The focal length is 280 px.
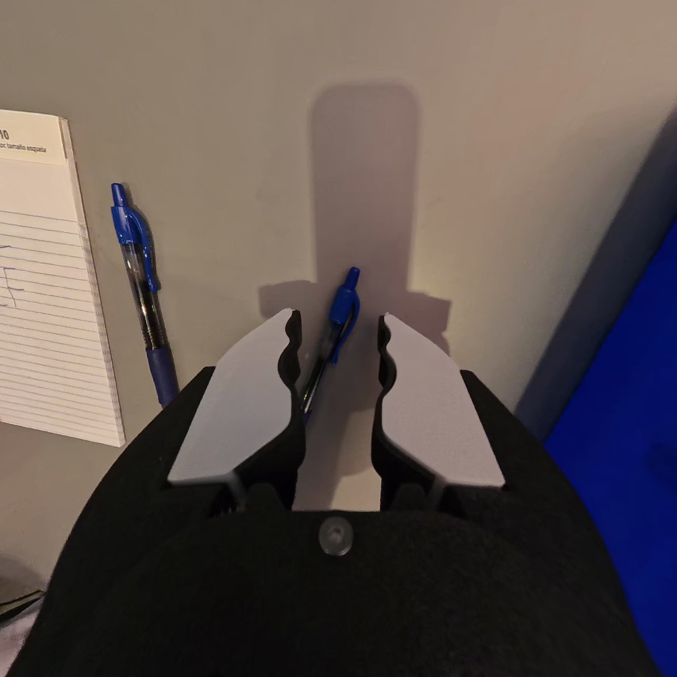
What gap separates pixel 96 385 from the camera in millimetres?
196

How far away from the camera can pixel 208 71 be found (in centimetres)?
12.7

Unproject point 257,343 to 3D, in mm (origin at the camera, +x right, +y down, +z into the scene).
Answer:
(-29, 2, 102)

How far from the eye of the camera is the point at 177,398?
79 millimetres

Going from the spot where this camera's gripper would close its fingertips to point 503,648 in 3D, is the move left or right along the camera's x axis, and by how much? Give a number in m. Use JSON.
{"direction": "right", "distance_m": 0.023}

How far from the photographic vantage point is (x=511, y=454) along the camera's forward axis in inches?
2.61

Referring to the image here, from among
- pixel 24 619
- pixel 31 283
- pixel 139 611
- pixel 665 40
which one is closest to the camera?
pixel 139 611

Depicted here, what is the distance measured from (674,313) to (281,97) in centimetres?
18.2

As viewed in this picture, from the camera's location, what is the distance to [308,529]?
0.162ft

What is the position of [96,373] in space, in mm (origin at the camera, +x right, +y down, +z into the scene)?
(-164, 24, 192)

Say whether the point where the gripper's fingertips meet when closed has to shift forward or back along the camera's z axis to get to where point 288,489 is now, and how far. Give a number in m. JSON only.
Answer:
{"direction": "forward", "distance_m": 0.058}

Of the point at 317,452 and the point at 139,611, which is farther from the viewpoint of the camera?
the point at 317,452

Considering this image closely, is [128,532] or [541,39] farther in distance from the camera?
[541,39]

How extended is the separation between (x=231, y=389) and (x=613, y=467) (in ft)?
0.489

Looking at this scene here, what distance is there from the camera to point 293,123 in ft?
0.425

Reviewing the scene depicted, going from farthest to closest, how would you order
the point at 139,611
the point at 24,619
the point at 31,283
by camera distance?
the point at 24,619, the point at 31,283, the point at 139,611

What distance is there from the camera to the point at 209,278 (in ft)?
0.525

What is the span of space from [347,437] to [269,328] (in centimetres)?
10.5

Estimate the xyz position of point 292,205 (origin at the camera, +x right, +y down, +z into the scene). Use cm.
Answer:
(-2.3, -6.6, 14.1)

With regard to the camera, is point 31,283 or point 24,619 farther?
point 24,619

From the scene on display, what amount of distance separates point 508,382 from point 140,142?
22.7 centimetres

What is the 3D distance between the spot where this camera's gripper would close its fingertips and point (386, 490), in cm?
12.3

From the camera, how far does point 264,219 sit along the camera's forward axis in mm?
145

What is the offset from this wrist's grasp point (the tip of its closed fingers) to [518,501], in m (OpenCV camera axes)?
(0.037, 0.043, -0.085)

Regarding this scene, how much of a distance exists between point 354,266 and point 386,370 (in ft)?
0.225

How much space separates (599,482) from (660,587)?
0.124 feet

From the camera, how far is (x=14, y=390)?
0.684ft
